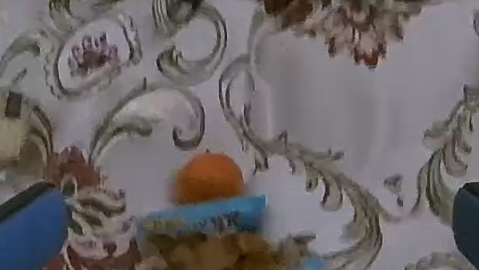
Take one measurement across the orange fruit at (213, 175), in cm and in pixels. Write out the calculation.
Real size ≈ 4.0 cm
Opposite edges: (172, 182), (240, 171)
Size in pixels = √((240 - 172)² + (182 - 171)²) = 69 px
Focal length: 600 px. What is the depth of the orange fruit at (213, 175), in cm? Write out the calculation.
Distance = focal length · real size / size in pixels = 600 · 4.0 / 69 = 34.8 cm
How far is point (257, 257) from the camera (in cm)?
28.7
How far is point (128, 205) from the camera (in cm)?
32.9
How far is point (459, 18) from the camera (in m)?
0.398
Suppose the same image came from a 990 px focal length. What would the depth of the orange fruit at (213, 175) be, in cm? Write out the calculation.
Distance = focal length · real size / size in pixels = 990 · 4.0 / 69 = 57.4 cm
